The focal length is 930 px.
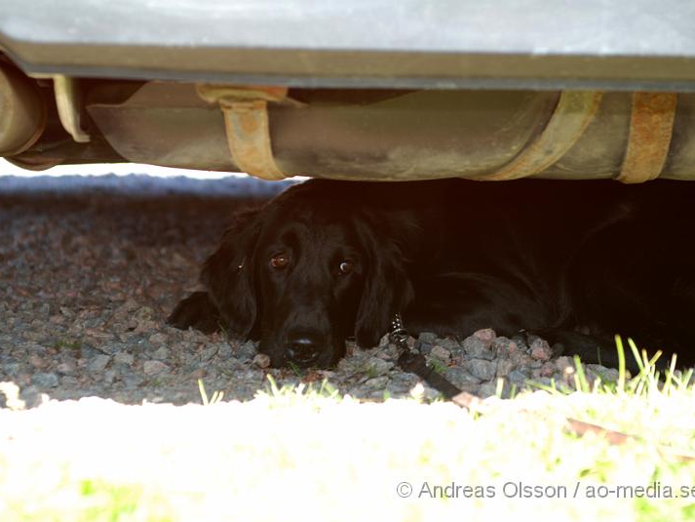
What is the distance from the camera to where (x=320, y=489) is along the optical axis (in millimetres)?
1715

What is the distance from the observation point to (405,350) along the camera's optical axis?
3037 millimetres

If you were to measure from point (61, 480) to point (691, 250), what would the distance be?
2344mm

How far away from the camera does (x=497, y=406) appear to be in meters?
2.16

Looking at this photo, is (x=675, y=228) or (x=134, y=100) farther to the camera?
(x=675, y=228)

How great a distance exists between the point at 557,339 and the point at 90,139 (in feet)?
5.73

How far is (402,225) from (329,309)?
603 millimetres

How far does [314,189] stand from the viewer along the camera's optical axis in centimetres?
357

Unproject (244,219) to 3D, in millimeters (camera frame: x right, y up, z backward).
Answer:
(-411, 167, -3692)

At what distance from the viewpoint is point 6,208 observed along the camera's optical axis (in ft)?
18.7

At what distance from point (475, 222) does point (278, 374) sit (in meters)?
1.15

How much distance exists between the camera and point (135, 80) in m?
2.26

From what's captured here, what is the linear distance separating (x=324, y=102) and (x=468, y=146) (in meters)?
0.36

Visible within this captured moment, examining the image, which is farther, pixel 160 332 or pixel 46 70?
pixel 160 332

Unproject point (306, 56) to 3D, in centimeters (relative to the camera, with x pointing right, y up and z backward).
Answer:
(-8, 40, -180)

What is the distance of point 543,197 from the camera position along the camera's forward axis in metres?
3.57

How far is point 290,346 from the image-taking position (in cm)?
300

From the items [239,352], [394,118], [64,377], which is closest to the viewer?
[394,118]

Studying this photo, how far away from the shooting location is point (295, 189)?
358 centimetres

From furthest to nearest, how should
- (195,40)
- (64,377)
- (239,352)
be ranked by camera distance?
(239,352) → (64,377) → (195,40)

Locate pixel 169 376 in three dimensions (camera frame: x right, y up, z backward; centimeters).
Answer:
(-52, -33, -269)

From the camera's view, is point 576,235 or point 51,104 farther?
point 576,235

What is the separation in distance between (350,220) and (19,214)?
9.31ft
